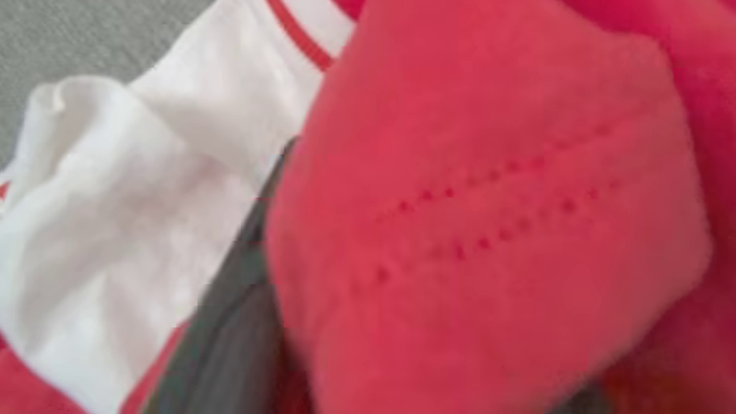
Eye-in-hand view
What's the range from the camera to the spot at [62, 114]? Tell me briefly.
The spot at [62, 114] appears at a camera distance of 10.5 cm.
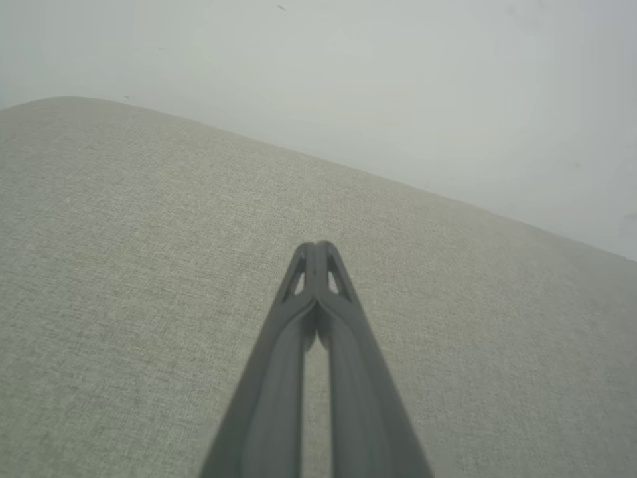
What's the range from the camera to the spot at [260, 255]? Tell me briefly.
The spot at [260, 255] appears at a camera distance of 27.1 cm.
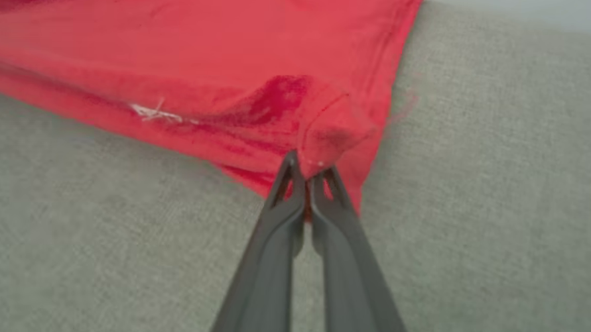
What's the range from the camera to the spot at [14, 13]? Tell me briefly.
The spot at [14, 13] appears at a camera distance of 26.7 cm.
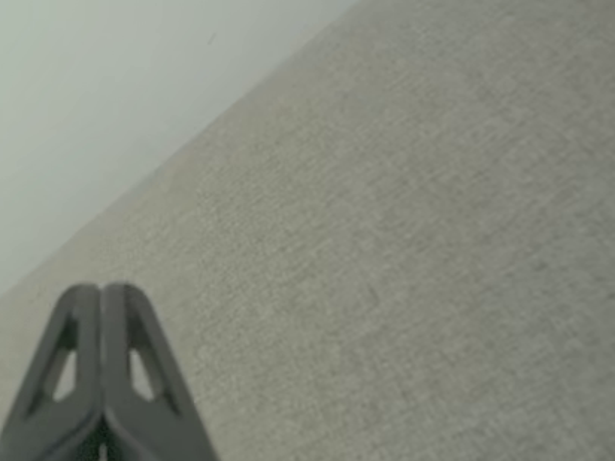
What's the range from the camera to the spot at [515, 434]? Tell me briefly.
The spot at [515, 434] appears at a camera distance of 20.4 cm.
